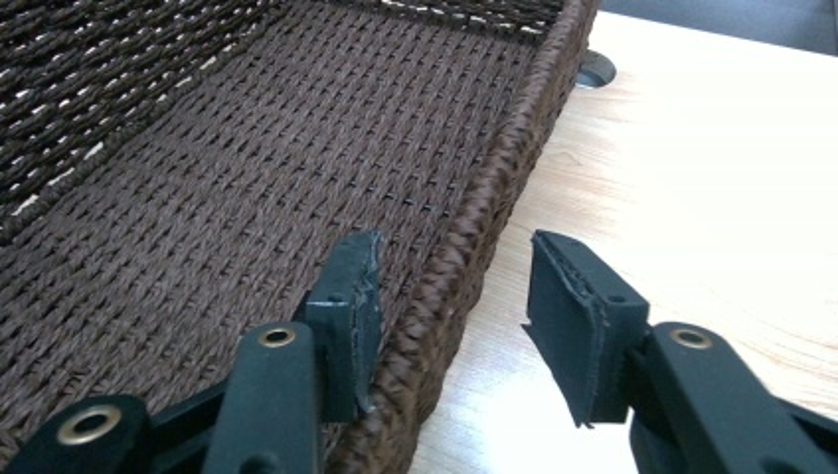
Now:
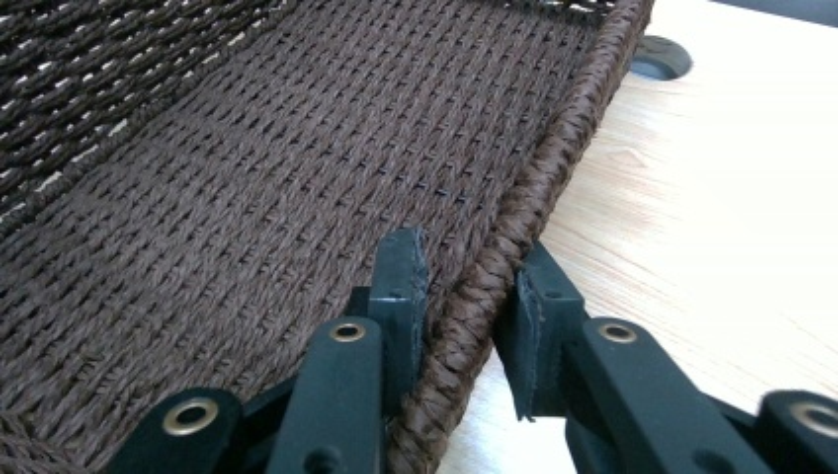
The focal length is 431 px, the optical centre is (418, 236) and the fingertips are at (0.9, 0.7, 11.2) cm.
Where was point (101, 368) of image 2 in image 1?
[88, 381]
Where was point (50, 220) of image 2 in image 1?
[28, 242]
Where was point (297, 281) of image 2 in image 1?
[276, 289]
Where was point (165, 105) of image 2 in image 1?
[140, 128]
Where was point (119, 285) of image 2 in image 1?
[102, 301]
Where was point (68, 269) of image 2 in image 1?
[49, 289]
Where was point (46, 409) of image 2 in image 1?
[33, 424]
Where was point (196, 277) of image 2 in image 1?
[179, 290]
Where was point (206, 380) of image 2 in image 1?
[193, 386]
